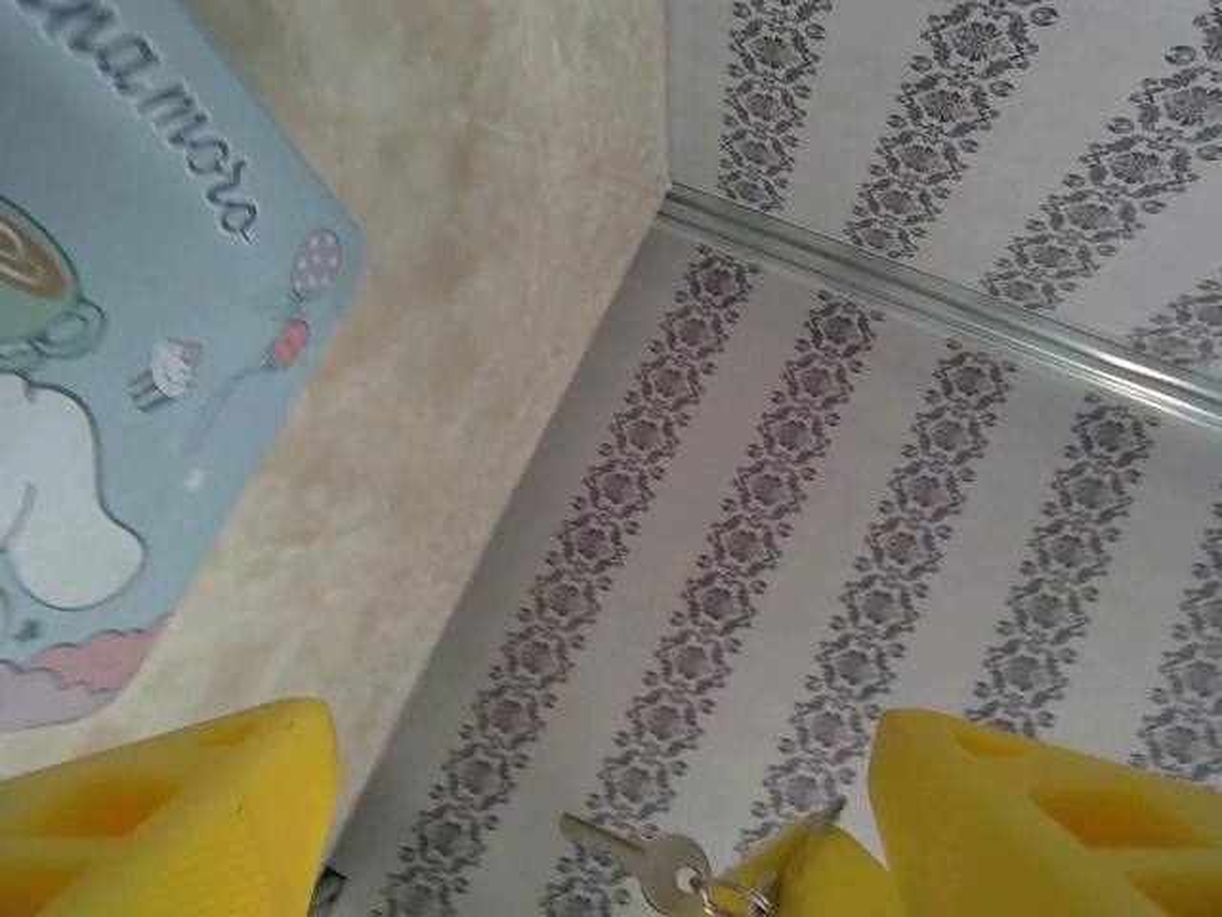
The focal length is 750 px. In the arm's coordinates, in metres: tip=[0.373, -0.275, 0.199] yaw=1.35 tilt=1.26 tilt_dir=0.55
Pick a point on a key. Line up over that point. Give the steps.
Key: at (663, 864)
Where the gripper would land: left of the image
Gap right in the image ≈ -0.017 m (measured in the arm's xy plane; from this camera angle, the point appears right of the landing spot)
Gap up in the image ≈ -0.072 m
Image right, in the arm's axes = (cos(yaw), sin(yaw)) = (cos(1.35), sin(1.35)) = (0.219, 0.976)
Image up, in the arm's axes = (-sin(yaw), cos(yaw)) = (-0.976, 0.219)
Move = gap right × image right + gap up × image up = -0.017 × (0.219, 0.976) + (-0.072) × (-0.976, 0.219) = (0.067, -0.032) m
Goal = tip + move = (0.373, -0.275) + (0.067, -0.032) = (0.440, -0.307) m
Distance to move = √(0.067² + (-0.032)²) = 0.074 m
Lined up to begin with (within 0.02 m)? 0.074 ≥ 0.02, so no
